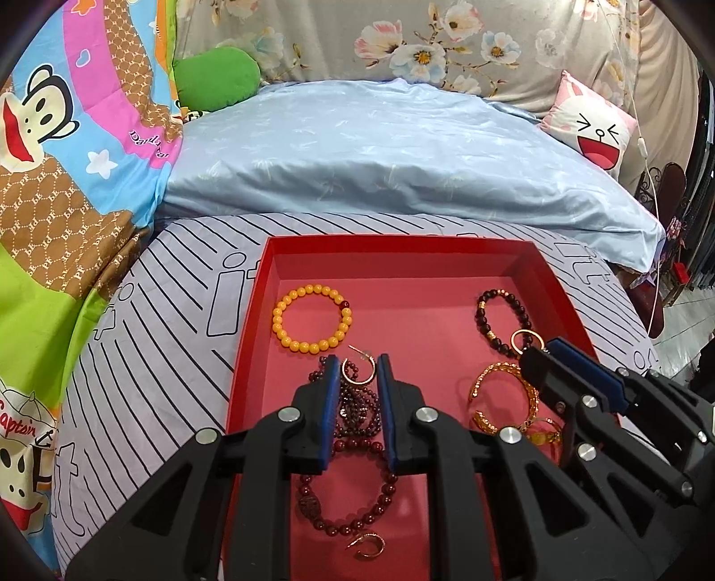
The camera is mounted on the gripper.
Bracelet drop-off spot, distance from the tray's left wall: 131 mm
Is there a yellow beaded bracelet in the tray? Yes, a yellow beaded bracelet is in the tray.
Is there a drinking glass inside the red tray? No, there is no drinking glass in the tray.
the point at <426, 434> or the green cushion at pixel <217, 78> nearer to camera The point at <426, 434>.
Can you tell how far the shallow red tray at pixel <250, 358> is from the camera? Roughly 15.8 cm.
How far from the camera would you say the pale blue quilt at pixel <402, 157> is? Roughly 36.5 cm.
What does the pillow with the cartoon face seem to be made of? Soft fabric
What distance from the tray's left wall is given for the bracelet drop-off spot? 131 mm
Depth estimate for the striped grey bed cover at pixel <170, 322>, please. Roughly 21.0 cm.
